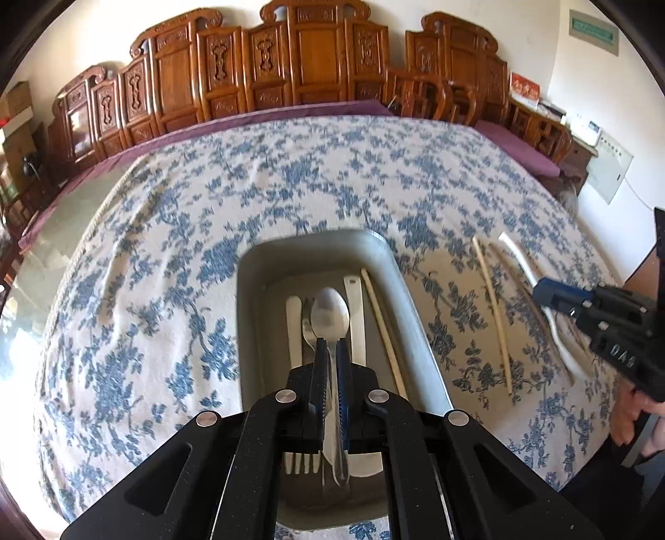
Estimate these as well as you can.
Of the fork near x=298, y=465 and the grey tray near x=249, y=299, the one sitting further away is the grey tray.
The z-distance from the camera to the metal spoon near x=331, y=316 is 19 centimeters.
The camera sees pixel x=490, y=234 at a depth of 30 centimeters.
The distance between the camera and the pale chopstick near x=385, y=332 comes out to 21 centimeters.
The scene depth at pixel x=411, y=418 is 6 centimeters.
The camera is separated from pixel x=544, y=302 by 15 centimeters.
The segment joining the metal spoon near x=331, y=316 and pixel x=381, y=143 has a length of 42 centimeters.
